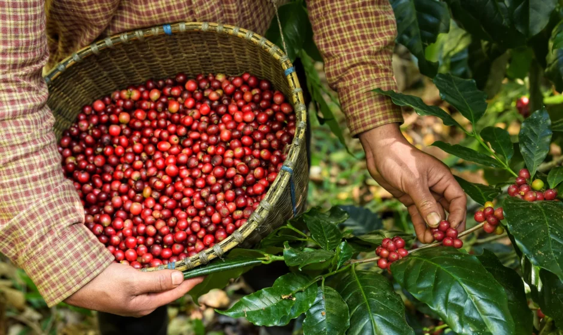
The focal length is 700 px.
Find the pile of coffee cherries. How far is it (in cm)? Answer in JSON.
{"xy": [175, 163], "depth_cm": 95.2}
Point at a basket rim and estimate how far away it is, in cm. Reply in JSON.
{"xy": [293, 147], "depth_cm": 79.1}
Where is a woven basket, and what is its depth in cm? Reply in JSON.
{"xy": [190, 61], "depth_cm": 97.1}
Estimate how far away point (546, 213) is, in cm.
67.9
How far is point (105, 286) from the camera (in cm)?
77.2
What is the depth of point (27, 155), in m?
0.773
